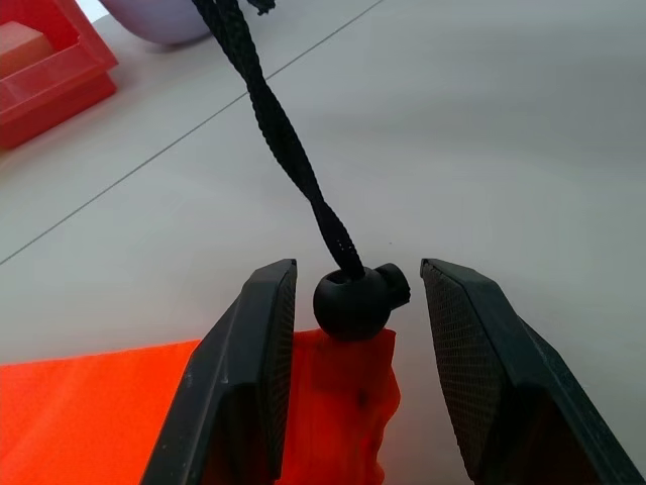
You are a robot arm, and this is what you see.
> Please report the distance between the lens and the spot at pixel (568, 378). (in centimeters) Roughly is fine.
About 6 cm from the camera.
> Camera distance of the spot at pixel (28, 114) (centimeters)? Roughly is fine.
Maybe 31 cm.
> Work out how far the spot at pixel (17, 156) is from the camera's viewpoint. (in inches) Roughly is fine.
That's 12 in.
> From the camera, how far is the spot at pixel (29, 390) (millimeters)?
It's about 142 mm away.
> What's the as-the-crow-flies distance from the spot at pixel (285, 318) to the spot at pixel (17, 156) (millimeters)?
Just about 335 mm.
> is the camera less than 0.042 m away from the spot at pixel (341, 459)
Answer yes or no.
No.
